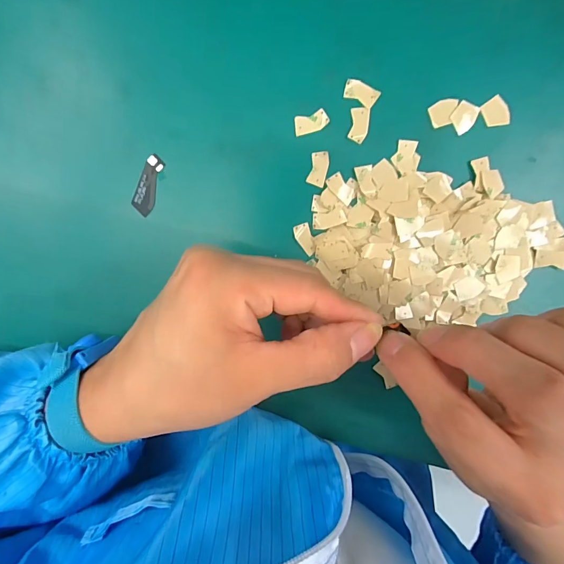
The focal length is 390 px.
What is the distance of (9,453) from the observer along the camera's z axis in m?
0.154

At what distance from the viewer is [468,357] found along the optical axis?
0.143 metres

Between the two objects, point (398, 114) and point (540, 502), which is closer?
point (540, 502)

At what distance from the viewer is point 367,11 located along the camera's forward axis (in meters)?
0.238

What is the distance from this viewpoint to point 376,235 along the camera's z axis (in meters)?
0.250

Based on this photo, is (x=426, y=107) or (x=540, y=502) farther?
(x=426, y=107)

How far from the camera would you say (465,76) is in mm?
247

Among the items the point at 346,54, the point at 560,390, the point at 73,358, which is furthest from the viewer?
the point at 346,54

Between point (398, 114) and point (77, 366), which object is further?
point (398, 114)

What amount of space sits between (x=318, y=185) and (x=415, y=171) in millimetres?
60

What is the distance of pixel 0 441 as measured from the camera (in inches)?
6.05

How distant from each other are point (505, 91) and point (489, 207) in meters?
0.069

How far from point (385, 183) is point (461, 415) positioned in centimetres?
15.2

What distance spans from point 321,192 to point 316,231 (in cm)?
2.4

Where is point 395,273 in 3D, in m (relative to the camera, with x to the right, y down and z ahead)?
(0.070, -0.005, 0.251)

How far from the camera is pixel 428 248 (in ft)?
0.830

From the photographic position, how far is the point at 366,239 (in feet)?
0.825

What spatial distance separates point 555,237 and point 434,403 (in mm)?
173

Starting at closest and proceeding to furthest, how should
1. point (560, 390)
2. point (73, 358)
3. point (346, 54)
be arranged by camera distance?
point (560, 390) → point (73, 358) → point (346, 54)

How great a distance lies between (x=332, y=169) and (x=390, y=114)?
0.047 m

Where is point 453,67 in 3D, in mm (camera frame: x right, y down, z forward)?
(100, -126, 246)

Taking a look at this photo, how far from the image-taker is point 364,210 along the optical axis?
251mm

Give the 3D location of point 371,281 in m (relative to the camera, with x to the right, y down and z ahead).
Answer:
(0.055, 0.000, 0.250)
